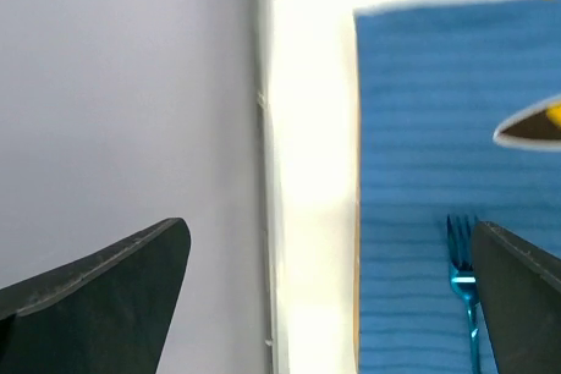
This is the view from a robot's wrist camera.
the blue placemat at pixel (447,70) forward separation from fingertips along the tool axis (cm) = 14.0
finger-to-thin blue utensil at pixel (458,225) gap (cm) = 15.0
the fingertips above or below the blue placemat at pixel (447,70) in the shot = below
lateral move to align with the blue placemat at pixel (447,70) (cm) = 6.3 right
